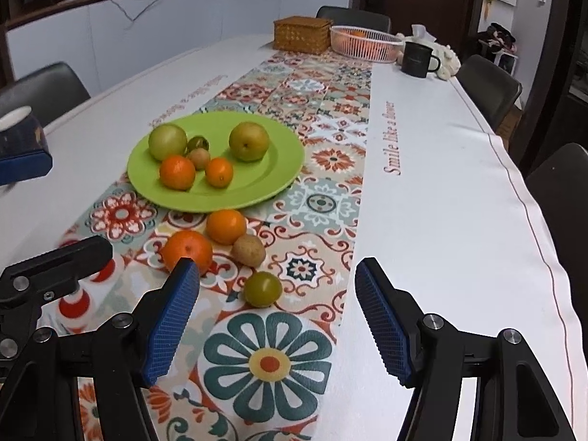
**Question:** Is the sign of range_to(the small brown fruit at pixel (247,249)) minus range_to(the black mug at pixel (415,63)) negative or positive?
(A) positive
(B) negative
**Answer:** B

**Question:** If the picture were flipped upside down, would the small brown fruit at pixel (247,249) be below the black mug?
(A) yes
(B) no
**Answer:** B

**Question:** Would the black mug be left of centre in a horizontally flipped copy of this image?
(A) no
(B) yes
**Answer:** B

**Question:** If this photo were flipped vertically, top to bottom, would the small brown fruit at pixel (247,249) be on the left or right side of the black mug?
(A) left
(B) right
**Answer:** A

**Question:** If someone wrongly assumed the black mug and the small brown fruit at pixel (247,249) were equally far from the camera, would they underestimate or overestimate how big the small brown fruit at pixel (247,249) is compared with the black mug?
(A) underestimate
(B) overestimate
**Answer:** B

